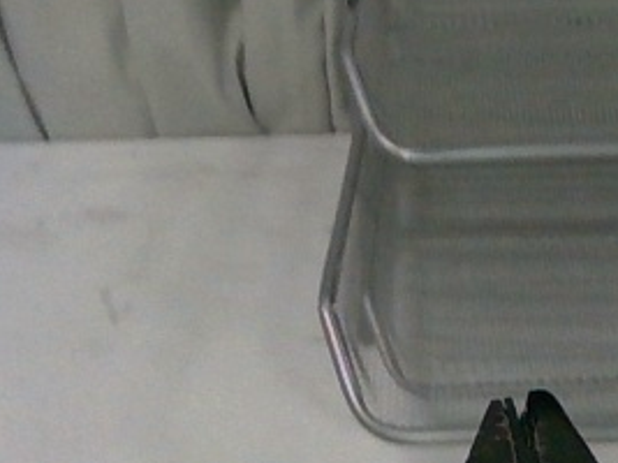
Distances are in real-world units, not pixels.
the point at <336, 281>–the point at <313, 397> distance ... 164 millimeters
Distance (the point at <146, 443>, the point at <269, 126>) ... 345 millimeters
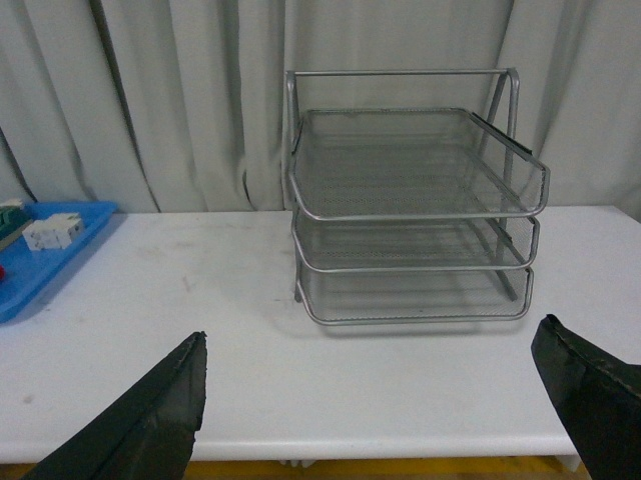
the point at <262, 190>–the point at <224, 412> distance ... 432 millimeters
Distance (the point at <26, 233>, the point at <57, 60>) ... 278 millimeters
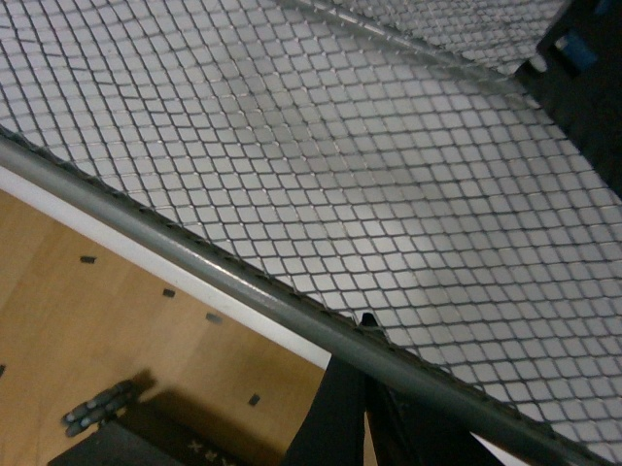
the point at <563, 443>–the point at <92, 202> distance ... 97 millimeters
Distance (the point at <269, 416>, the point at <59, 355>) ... 478 millimeters
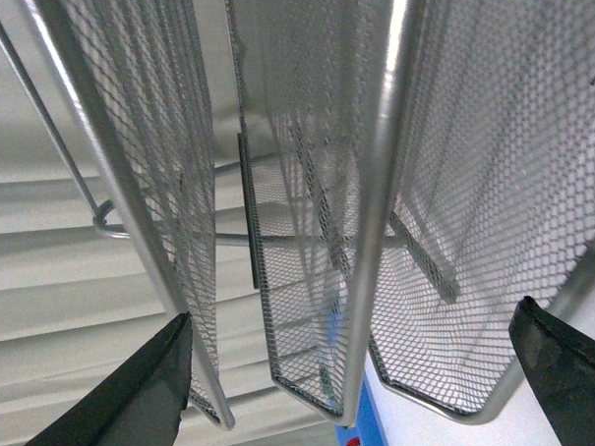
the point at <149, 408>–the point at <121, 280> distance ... 535 millimeters
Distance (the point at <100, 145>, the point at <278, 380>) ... 180 millimeters
